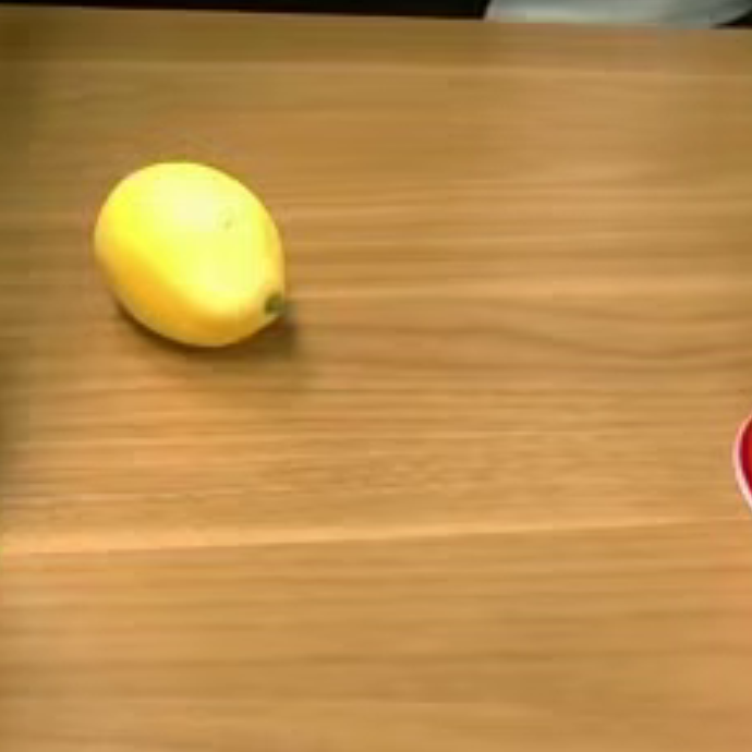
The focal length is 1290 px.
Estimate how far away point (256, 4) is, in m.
0.685
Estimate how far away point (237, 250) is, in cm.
36.1
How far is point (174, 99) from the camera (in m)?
0.533
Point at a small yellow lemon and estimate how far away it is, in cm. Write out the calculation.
Location: (184, 240)
Edges: (96, 255), (282, 255)
Size in pixels = 282 − 96 = 186 px
True size ≈ 5.5 cm
Depth = focal length × true size ÷ size in pixels = 1290 × 5.5 ÷ 186 = 38.1 cm
